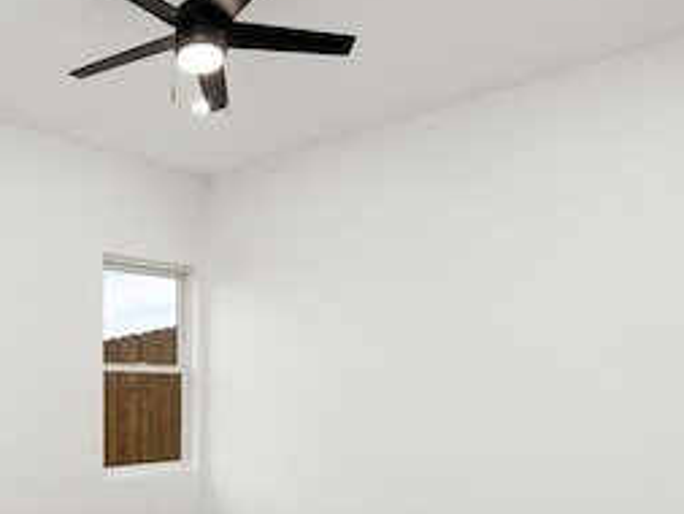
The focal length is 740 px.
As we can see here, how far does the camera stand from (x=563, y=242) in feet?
13.5

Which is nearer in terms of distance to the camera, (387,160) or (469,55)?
(469,55)

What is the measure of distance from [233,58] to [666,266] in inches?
86.1

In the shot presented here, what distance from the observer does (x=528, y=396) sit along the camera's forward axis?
13.4 feet

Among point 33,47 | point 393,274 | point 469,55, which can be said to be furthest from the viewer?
point 393,274

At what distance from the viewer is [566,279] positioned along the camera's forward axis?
4079 millimetres

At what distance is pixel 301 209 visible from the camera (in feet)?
16.7

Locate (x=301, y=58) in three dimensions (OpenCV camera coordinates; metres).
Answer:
(-0.24, -0.91, 3.73)

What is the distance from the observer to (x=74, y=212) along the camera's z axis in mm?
4522

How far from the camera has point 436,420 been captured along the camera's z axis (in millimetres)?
4342

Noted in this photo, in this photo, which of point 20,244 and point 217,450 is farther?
point 217,450

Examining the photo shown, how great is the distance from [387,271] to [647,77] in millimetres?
1524

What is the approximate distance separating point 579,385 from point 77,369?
2799mm

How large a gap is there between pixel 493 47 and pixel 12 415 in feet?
10.2

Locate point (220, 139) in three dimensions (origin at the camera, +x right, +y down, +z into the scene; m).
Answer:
(-0.80, -0.73, 4.80)

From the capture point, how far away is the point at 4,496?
12.4 ft

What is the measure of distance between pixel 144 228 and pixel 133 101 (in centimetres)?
118

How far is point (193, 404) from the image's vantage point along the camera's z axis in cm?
533

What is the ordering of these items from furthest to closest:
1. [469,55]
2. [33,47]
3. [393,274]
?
[393,274] > [469,55] > [33,47]

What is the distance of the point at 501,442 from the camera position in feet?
13.6

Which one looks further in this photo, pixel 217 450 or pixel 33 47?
pixel 217 450

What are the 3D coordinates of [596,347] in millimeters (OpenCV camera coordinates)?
(1152, 469, 3938)

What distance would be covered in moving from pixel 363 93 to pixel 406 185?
2.17 feet
